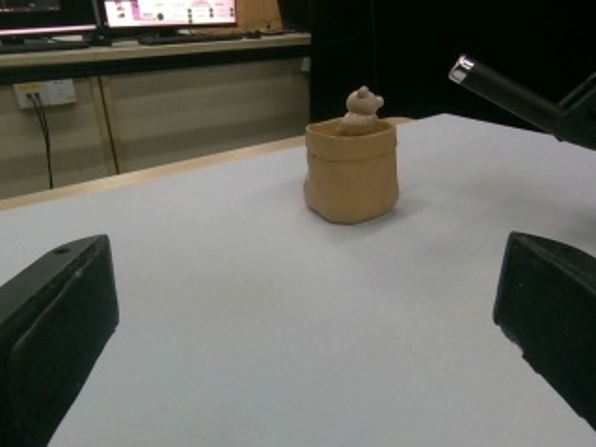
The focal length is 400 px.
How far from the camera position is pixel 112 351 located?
214mm

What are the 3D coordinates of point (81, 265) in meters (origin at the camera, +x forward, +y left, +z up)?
(0.074, 0.042, -0.008)

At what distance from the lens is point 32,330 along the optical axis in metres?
0.058

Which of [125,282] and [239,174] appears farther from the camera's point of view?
[239,174]

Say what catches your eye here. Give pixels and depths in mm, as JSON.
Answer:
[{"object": "cup", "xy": [352, 168], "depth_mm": 326}]

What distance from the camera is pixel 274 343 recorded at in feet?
0.735

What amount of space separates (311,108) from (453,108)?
0.534 metres

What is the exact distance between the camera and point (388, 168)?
34.3cm

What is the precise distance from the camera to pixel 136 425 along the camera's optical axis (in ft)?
0.575

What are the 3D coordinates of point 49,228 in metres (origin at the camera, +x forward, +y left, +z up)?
(0.339, 0.221, -0.004)

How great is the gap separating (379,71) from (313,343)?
1.299m

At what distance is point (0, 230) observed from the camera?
336mm

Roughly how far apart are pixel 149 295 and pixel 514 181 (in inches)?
15.15

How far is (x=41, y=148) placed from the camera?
1.268 metres

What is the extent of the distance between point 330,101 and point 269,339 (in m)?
1.334

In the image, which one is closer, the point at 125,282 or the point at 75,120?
the point at 125,282

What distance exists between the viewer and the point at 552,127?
300 millimetres
